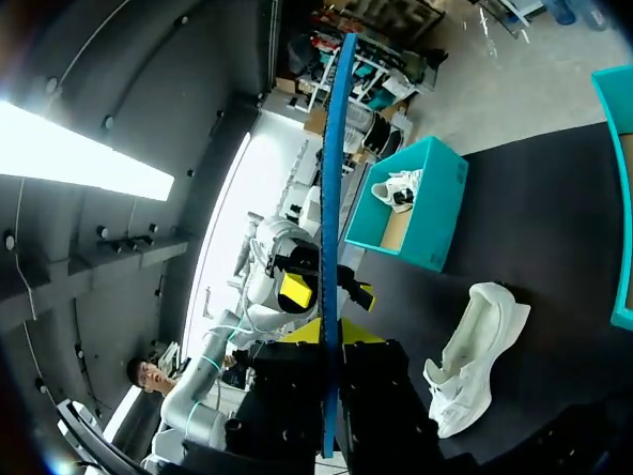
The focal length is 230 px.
[INFO] the point at (234, 323) distance from lens: 0.72 metres
[INFO] the point at (213, 107) → the point at (234, 323) length: 4.67 metres
[INFO] nearer item, the point at (405, 65) vs the point at (426, 301): the point at (426, 301)
[INFO] the point at (426, 301) → the point at (267, 211) length: 4.32 metres
[INFO] 3D distance between the point at (405, 65) and the point at (460, 378): 3.29 metres
[INFO] far object the point at (213, 107) vs the point at (460, 378): the point at (213, 107)
